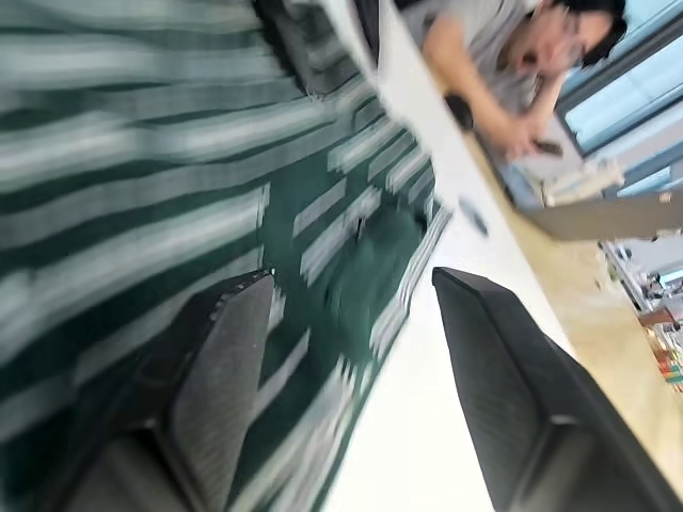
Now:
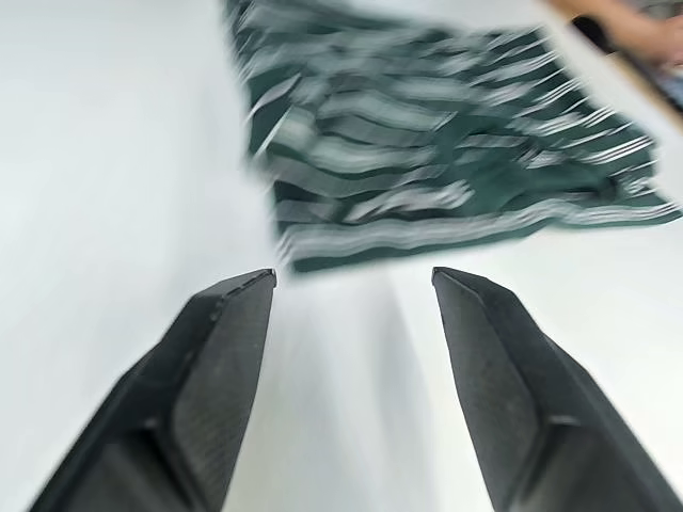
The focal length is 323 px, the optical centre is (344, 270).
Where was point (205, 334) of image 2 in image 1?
on the gripper
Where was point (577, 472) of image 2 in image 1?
on the gripper
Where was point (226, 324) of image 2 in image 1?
on the gripper
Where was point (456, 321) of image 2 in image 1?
on the gripper
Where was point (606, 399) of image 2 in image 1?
on the gripper
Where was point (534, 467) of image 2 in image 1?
on the gripper
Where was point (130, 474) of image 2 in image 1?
on the gripper
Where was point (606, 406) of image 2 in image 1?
on the gripper
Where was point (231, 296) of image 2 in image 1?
on the gripper
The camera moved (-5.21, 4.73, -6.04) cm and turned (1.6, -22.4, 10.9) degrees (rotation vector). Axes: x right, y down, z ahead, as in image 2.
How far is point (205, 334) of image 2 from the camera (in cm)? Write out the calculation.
Same point in image 1: it moves with the camera, so can't triangulate
Depth by eye ~ 6.1 cm
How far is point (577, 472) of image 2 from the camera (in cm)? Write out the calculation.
Same point in image 1: it moves with the camera, so can't triangulate
Depth by eye ~ 5.2 cm
